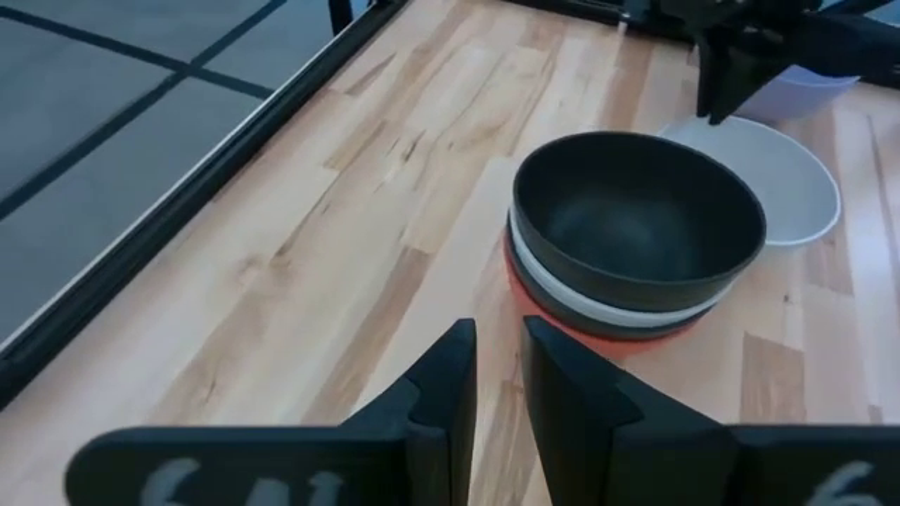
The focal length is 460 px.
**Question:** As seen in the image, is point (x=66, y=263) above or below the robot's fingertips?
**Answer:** above

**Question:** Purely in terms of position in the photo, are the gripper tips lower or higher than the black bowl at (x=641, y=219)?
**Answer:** lower

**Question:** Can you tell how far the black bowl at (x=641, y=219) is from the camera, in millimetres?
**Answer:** 343

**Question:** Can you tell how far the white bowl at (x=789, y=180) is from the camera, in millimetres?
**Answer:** 391

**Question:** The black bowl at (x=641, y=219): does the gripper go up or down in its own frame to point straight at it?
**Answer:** down

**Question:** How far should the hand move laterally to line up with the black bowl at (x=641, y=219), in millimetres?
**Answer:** right by 131

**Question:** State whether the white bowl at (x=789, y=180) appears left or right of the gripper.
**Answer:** right

